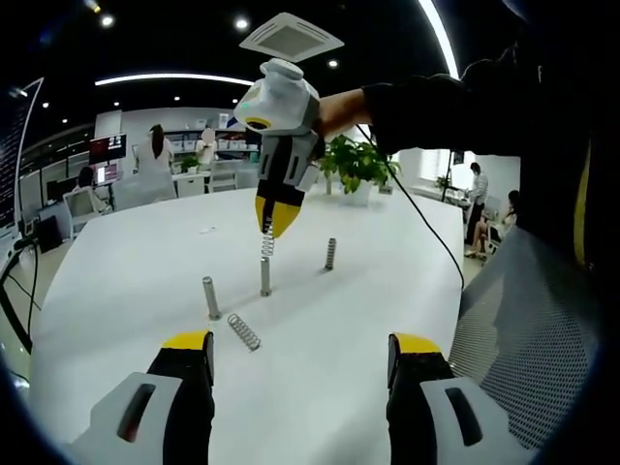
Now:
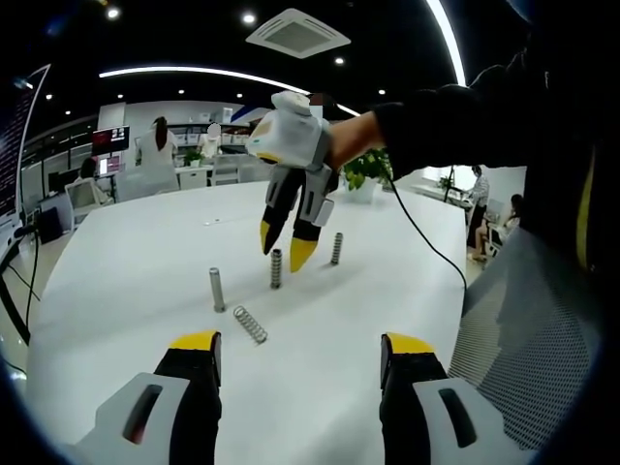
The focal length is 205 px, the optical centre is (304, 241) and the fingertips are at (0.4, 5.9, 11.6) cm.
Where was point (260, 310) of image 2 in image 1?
[253, 317]
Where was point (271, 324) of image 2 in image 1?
[265, 330]
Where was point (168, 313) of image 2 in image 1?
[164, 321]
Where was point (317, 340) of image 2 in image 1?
[310, 346]
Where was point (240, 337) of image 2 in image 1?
[234, 345]
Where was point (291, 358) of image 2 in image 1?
[284, 365]
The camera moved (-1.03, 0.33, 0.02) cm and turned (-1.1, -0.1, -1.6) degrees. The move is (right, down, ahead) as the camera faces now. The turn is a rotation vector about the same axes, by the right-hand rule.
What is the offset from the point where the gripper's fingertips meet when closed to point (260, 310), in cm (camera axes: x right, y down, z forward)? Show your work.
Same point in image 1: (253, 317)
Lens distortion: small
Without the rotation = (253, 317) rotated by (1.1, 0.1, 1.6) degrees = (252, 311)
Shift in x = 252 - 260 = -8 px, too small to triangulate
Depth by eye ~ 24.4 cm
Right of the camera ~ -5.6 cm
Down from the camera ~ 8.7 cm
Offset = (right, down, depth) - fingertips = (-5.6, 8.7, 24.4) - (0.4, 5.9, 11.6) = (-6.0, 2.8, 12.8) cm
Between the fingers? no
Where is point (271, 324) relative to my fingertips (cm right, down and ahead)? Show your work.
Same point in image 1: (265, 330)
Lens distortion: small
Without the rotation = (265, 330) rotated by (1.1, 0.1, 1.6) degrees = (263, 324)
Shift in x = 263 - 271 = -8 px, too small to triangulate
Depth by eye ~ 22.4 cm
Right of the camera ~ -3.9 cm
Down from the camera ~ 9.7 cm
Offset = (right, down, depth) - fingertips = (-3.9, 9.7, 22.4) - (0.4, 5.9, 11.6) = (-4.3, 3.8, 10.8) cm
Between the fingers? no
